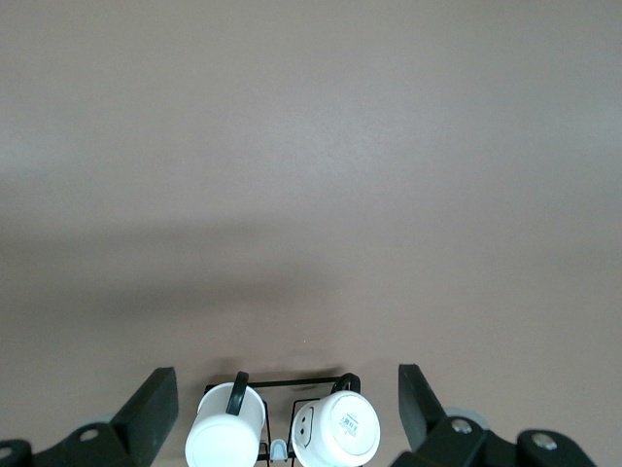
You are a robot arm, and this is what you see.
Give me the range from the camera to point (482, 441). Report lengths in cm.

9.8 cm

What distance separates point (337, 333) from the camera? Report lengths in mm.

597 mm

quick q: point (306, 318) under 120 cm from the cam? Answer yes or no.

yes

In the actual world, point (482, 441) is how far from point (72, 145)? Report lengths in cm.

59.6 cm

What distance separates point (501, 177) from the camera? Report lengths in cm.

58.1 cm

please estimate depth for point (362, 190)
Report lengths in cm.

56.5 cm

